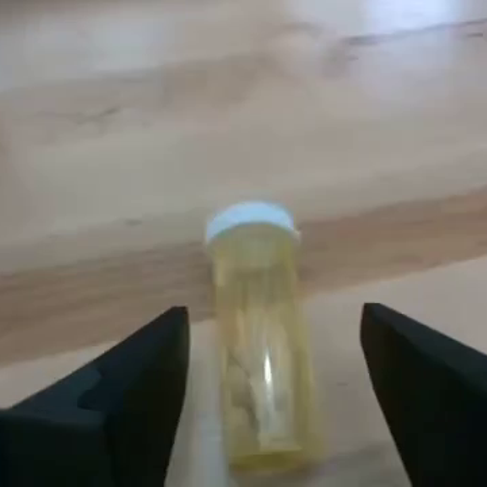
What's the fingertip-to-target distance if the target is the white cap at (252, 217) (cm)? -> 2.9 centimeters
